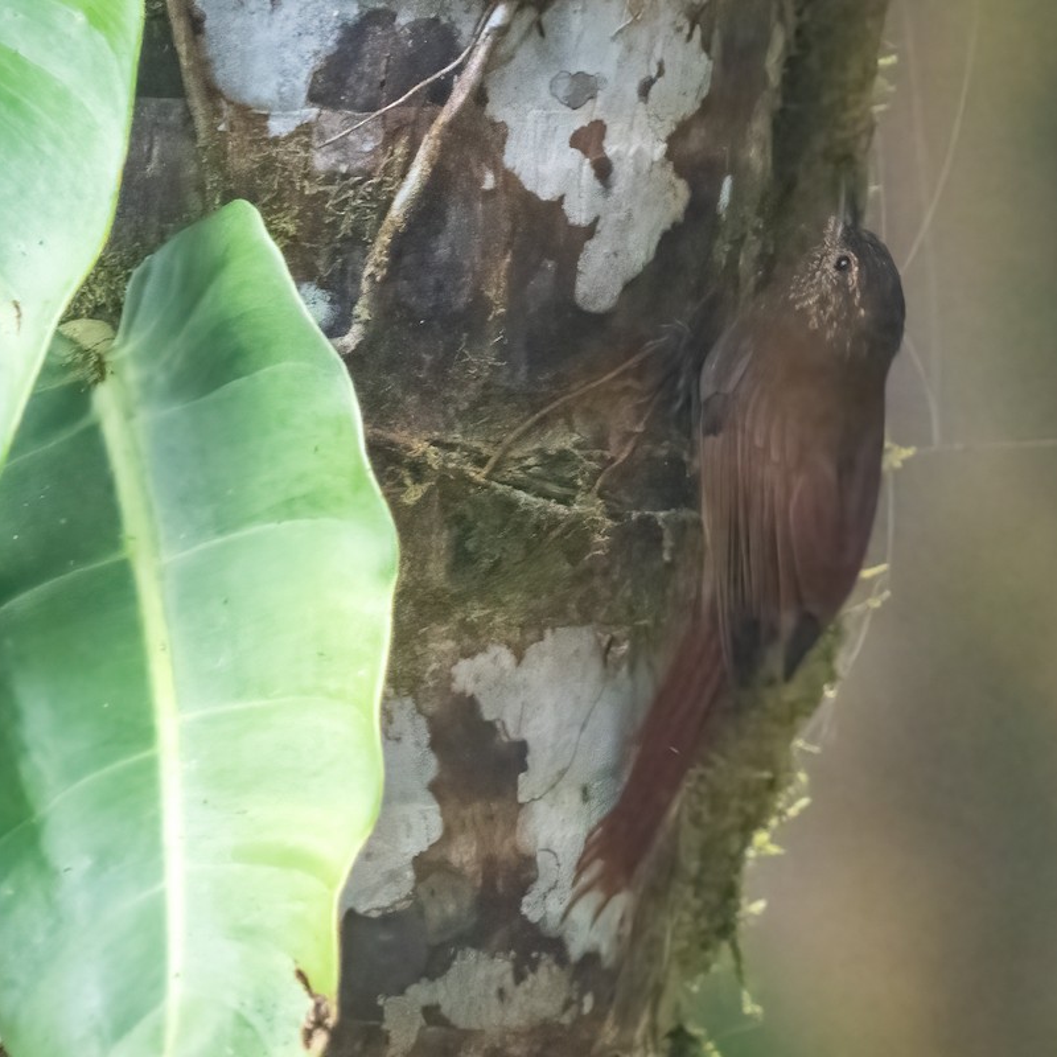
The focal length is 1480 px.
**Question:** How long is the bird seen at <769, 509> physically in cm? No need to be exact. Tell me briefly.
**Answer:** About 14 cm, I think.

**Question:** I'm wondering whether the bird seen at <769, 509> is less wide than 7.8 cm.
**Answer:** Yep.

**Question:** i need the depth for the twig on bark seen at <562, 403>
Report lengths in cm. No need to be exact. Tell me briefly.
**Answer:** Around 26 cm.

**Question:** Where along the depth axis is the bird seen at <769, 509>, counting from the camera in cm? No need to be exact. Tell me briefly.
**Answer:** About 29 cm.

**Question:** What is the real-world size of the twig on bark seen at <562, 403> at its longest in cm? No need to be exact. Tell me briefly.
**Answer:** Maybe 4 cm.

